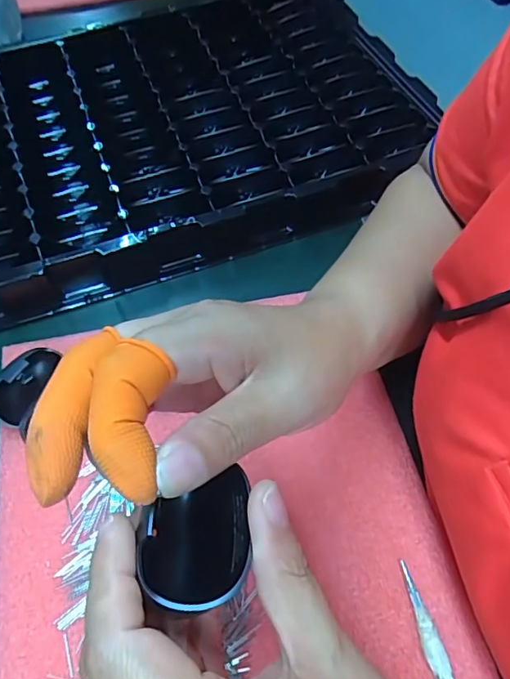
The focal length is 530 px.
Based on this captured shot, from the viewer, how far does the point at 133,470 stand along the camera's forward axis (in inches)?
6.39

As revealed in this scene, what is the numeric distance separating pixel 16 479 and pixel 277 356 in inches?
9.14

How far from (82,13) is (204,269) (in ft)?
1.517

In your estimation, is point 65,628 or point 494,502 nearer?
point 494,502

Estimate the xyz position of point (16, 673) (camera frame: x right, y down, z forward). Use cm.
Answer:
(-12.8, 18.0, 27.5)

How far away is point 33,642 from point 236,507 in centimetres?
18.7

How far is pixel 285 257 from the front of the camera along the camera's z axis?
1.512 ft

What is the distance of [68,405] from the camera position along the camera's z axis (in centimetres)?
17.5

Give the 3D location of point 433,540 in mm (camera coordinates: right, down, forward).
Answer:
(105, 119, 305)

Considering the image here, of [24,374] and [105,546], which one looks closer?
[105,546]

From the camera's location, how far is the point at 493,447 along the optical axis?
0.217 m

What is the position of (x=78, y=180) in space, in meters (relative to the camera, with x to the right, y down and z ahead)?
(-0.170, -0.152, 0.510)

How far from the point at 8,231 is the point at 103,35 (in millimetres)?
261

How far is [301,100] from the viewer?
50.8cm

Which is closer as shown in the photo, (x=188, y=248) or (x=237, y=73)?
(x=188, y=248)

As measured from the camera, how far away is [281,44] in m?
0.560

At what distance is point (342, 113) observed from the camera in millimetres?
501

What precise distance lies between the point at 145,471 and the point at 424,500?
0.703ft

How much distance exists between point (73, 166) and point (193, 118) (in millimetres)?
128

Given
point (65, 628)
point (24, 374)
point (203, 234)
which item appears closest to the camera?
point (65, 628)

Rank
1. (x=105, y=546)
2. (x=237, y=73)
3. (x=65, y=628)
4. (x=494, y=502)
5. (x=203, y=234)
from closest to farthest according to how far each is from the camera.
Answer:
(x=105, y=546) < (x=494, y=502) < (x=65, y=628) < (x=203, y=234) < (x=237, y=73)

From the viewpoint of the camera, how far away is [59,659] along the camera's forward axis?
0.909 ft

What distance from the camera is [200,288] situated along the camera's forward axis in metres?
0.443
